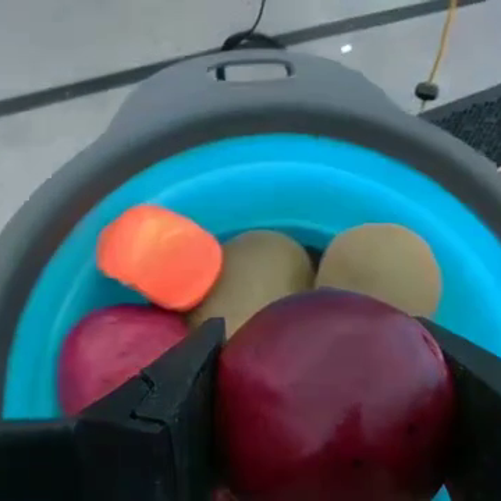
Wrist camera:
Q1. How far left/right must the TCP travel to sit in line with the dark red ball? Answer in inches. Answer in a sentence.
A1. It's 2.3 inches to the left.

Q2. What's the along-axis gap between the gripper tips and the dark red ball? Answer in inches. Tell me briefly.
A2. About 0.8 inches along the axis.

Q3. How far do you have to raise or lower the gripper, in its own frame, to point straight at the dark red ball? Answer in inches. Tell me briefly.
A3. 0.8 inches down in the tool frame.

